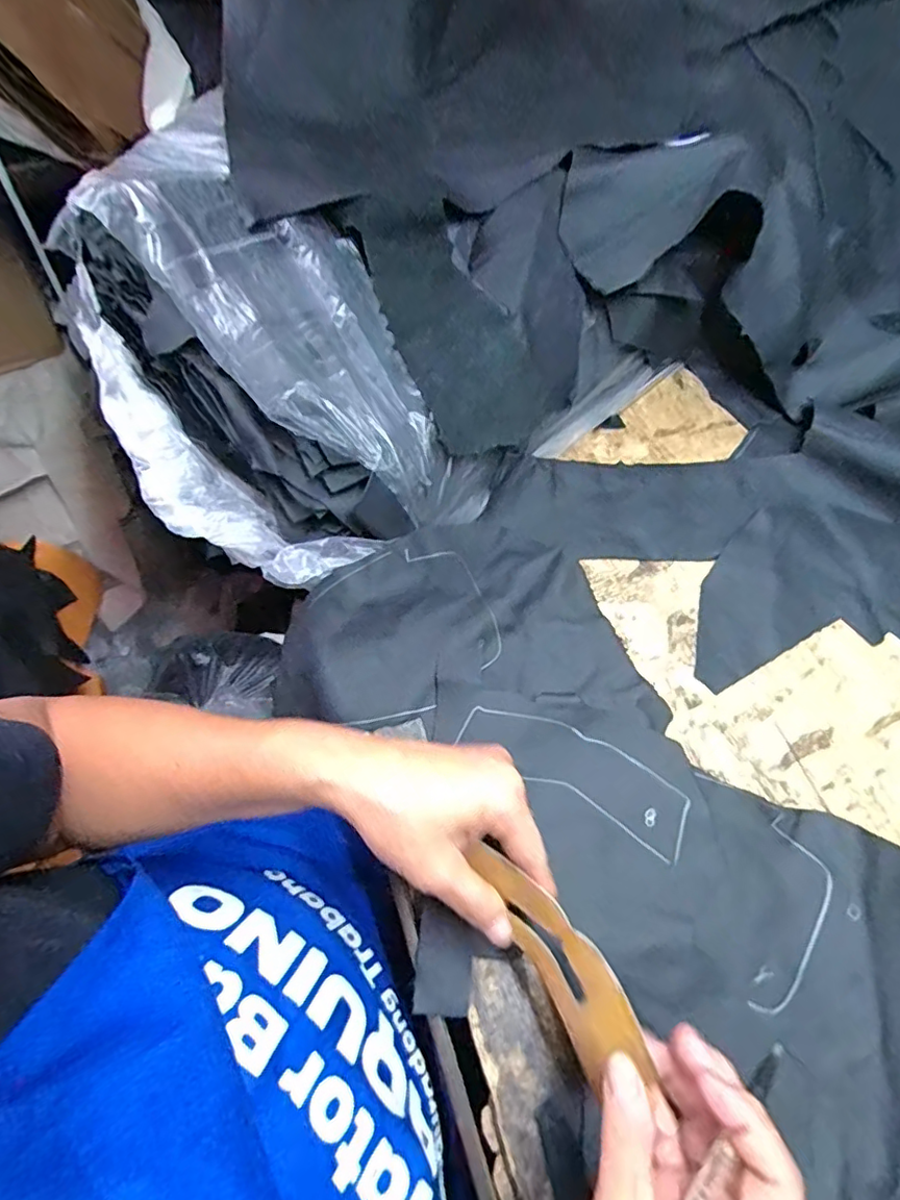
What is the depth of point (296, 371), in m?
0.357
